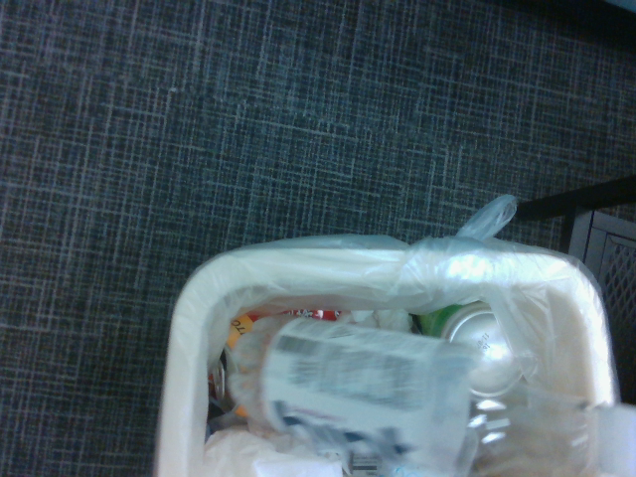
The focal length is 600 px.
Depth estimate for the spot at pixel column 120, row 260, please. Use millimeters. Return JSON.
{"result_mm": 645}
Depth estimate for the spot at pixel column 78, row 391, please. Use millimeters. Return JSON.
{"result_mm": 625}
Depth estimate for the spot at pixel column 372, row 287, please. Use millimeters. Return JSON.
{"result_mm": 287}
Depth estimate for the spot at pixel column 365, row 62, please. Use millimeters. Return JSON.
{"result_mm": 706}
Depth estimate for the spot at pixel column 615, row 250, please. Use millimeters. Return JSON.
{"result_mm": 599}
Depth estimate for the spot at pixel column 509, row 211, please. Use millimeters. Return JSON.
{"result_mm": 371}
